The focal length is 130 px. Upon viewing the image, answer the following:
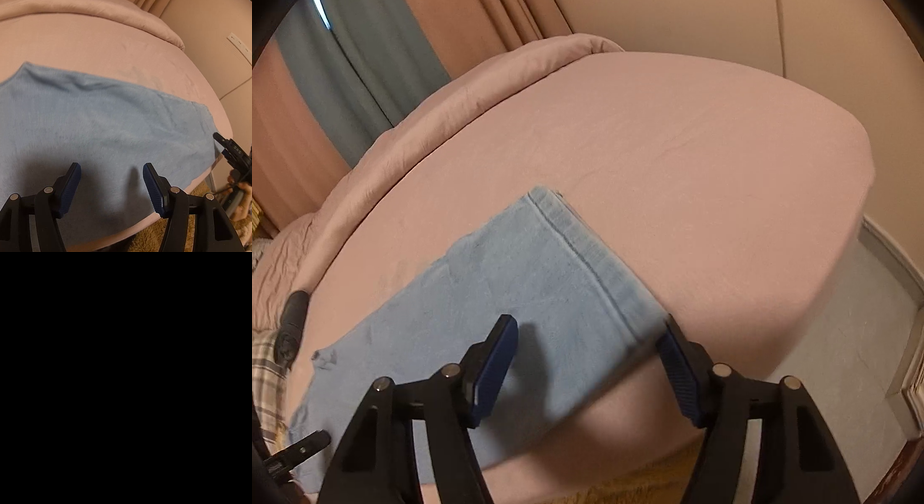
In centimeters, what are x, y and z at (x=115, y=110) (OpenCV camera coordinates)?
(-1.3, -1.9, 15.9)

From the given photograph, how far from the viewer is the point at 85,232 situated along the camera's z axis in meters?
0.082

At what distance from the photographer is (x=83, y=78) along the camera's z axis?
0.519 feet

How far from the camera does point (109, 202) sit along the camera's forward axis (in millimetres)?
108

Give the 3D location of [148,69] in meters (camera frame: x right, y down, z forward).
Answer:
(0.055, -0.134, 0.278)

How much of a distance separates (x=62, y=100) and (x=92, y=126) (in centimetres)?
4.7

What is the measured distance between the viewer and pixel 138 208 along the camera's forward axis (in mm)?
119

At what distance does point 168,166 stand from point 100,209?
0.347 feet

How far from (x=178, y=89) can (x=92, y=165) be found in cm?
28.1

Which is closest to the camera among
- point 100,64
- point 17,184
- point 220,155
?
point 17,184

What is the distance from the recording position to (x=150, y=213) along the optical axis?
0.405ft

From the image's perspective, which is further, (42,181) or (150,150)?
(150,150)

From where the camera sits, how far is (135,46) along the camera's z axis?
0.324 m

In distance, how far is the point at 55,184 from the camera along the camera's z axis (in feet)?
0.231

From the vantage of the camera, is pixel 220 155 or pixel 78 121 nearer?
pixel 78 121

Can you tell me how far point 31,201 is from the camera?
5.3 centimetres

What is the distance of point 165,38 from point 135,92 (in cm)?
62.6

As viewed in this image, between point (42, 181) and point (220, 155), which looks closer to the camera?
point (42, 181)

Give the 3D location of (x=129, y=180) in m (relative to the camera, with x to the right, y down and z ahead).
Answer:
(0.005, 0.058, 0.129)

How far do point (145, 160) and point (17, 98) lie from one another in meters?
0.170

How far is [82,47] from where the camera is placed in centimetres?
21.7

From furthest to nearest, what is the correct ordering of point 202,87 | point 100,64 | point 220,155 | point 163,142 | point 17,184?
1. point 202,87
2. point 220,155
3. point 100,64
4. point 163,142
5. point 17,184

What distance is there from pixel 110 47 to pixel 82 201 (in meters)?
0.305
